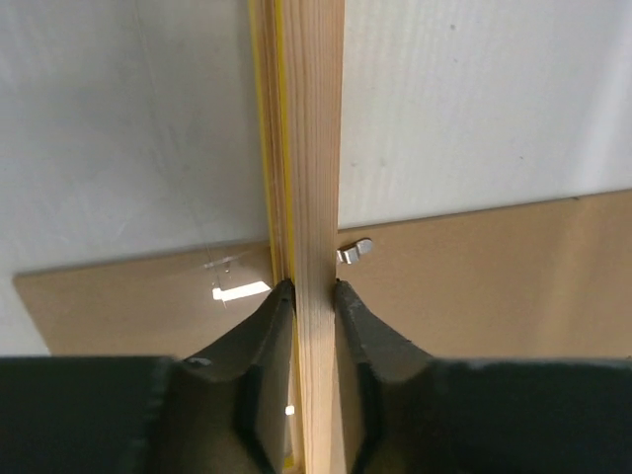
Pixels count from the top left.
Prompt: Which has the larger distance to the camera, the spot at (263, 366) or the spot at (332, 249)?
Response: spot at (332, 249)

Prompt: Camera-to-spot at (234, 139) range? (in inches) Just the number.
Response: 5.0

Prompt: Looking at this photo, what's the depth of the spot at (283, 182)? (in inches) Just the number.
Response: 4.9

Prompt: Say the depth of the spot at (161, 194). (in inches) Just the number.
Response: 5.1

